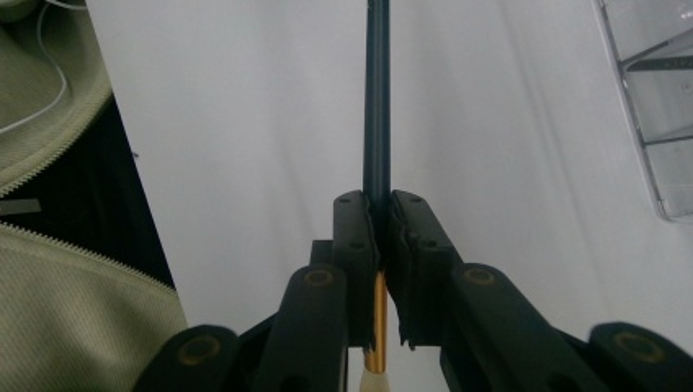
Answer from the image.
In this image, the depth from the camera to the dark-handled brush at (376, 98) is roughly 8.9cm.
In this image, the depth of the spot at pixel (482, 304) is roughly 6.1cm.
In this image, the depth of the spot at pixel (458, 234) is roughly 18.4cm.
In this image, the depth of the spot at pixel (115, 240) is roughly 23.2cm.
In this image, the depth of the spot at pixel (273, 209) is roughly 18.9cm.
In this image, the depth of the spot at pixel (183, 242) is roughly 19.2cm.
